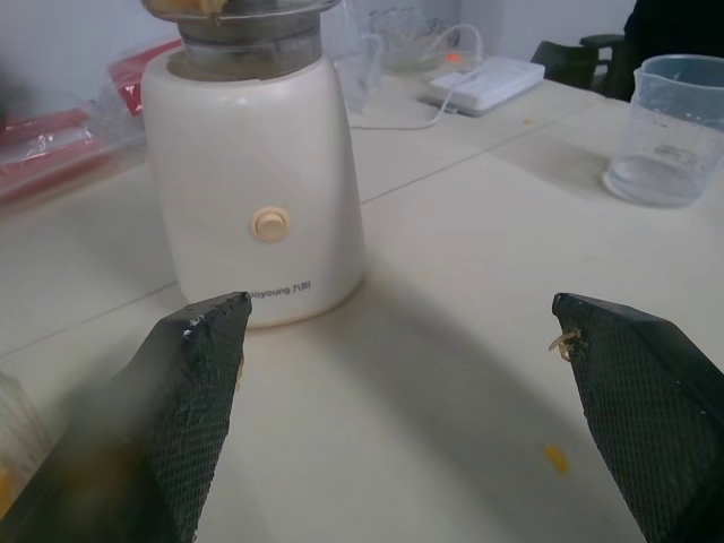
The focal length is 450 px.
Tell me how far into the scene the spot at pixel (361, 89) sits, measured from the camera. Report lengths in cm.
It's roughly 57.9 cm from the lens.
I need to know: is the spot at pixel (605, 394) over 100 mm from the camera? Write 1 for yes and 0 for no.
0
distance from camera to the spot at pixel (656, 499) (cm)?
Depth: 6.6 cm.
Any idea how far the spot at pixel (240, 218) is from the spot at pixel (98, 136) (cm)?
It comes to 32.1 cm.
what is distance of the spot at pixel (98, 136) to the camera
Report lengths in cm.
Its depth is about 45.3 cm.
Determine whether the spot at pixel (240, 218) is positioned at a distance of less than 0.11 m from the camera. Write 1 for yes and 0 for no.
0
